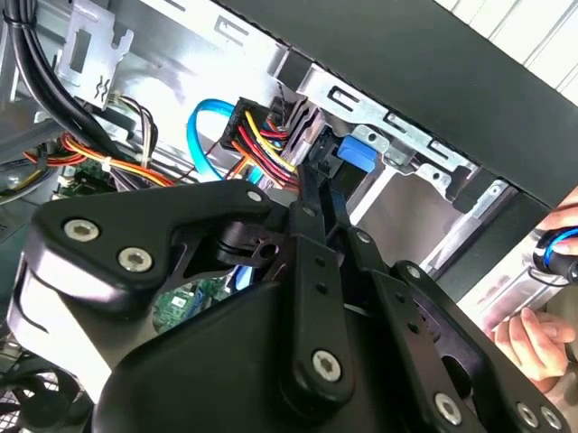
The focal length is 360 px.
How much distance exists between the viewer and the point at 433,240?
0.180 meters

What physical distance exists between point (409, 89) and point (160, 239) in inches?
3.99

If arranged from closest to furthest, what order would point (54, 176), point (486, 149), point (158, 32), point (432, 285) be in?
point (432, 285), point (486, 149), point (158, 32), point (54, 176)

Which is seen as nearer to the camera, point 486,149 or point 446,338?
point 446,338

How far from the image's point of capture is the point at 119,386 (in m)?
0.054

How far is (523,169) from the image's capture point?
0.143 m

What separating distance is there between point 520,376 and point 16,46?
0.733ft

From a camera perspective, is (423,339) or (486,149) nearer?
(423,339)

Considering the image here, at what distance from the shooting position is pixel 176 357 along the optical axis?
0.061 meters

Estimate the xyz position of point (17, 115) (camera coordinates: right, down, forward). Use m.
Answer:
(-0.162, -0.059, 0.211)

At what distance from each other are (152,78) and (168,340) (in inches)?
10.87

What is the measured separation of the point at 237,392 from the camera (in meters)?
0.060

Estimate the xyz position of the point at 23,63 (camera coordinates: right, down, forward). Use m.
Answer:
(-0.122, -0.070, 0.163)

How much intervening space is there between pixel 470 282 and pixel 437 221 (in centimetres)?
3.6

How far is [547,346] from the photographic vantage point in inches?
14.74

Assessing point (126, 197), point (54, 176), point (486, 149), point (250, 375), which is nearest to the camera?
point (250, 375)

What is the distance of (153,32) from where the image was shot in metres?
0.272

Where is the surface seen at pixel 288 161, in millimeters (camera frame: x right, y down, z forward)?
(0, -26, 177)

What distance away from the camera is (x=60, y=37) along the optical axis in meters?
0.265

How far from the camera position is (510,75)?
12.7cm

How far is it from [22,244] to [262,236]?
32.4 cm

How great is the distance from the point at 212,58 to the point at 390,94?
19.7 cm
